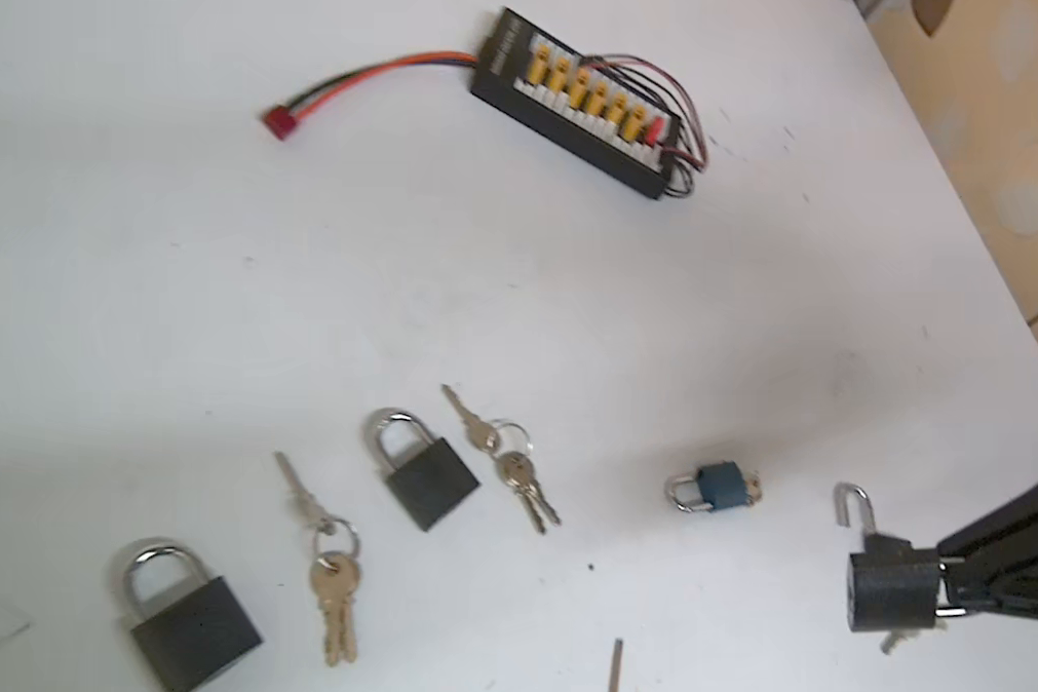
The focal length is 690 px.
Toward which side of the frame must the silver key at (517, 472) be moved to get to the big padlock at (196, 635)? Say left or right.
Left.
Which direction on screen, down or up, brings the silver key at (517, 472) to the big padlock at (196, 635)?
Down.
